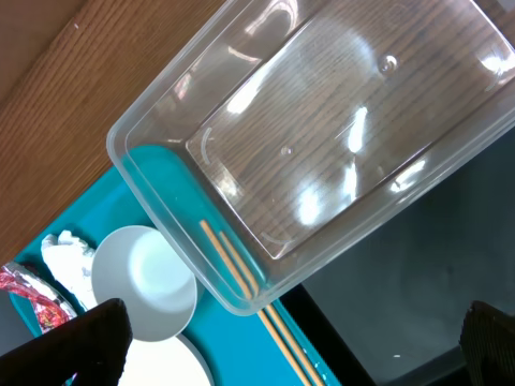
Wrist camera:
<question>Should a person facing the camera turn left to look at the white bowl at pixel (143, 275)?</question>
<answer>no</answer>
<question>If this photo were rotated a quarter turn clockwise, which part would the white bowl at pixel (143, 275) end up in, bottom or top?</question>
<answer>top</answer>
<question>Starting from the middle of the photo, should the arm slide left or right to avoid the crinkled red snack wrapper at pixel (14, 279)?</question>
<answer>right</answer>
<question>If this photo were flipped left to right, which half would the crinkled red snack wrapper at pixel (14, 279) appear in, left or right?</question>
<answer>right</answer>
